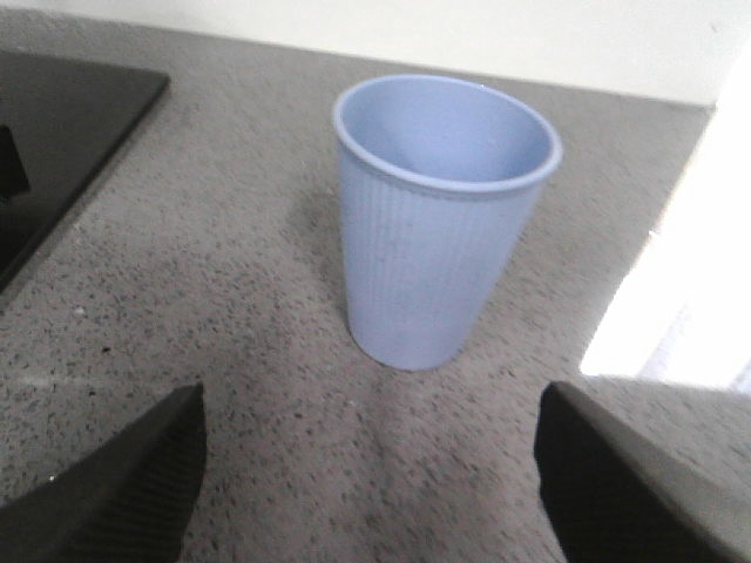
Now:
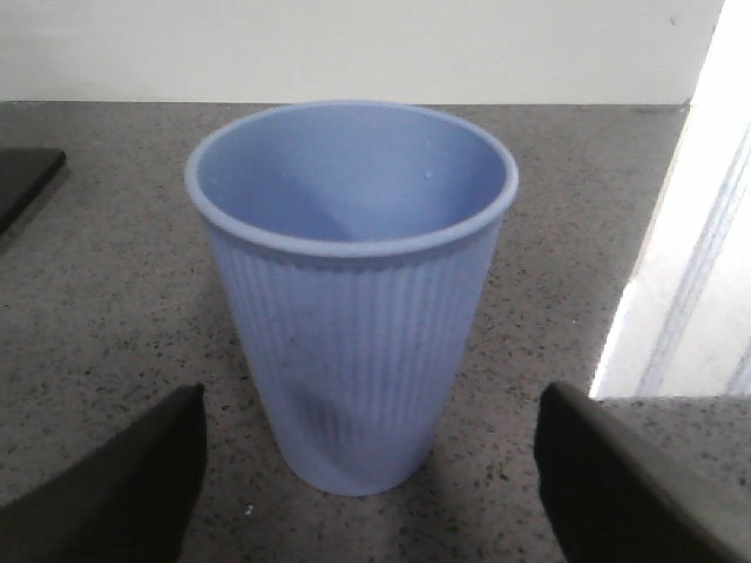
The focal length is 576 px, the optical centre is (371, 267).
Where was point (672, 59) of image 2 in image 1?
[708, 65]
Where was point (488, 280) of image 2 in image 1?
[519, 235]
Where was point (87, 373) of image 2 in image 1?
[206, 259]
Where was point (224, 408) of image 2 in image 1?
[309, 298]
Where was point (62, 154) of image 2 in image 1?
[167, 79]
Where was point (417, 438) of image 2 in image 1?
[456, 331]
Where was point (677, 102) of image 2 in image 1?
[705, 102]
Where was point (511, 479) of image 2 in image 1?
[516, 377]
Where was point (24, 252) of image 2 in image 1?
[145, 159]
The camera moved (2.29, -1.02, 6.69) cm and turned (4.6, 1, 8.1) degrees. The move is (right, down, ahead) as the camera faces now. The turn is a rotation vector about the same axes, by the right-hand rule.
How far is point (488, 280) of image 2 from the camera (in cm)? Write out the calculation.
In image 1: (519, 235)
Lens distortion: small
Corrected for the turn = (519, 235) rotated by (-4.6, -1, -8.1) degrees = (505, 261)
Disparity in y = 261 - 280 = -19 px
Pixels from centre = 261 - 267 = -6 px
Depth = (focal length * move down - pixels from centre * move ahead) / disparity = (576 * (-1.02) - (-6) * 6.69) / (-19) = (-587.52 - (-40.14)) / (-19) = -547.38 / (-19) = 28.8 cm
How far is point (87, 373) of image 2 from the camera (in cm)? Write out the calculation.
In image 1: (206, 259)
Lens distortion: small
Corrected for the turn = (206, 259) rotated by (-4.6, -1, -8.1) degrees = (198, 330)
Disparity in x = 198 - 87 = 111 px
Pixels from centre = 198 - 371 = -173 px
Depth = (focal length * move right - pixels from centre * move ahead) / disparity = (576 * 2.29 - (-173) * 6.69) / 111 = (1319.04 - (-1157.37)) / 111 = 2476.41 / 111 = 22.3 cm
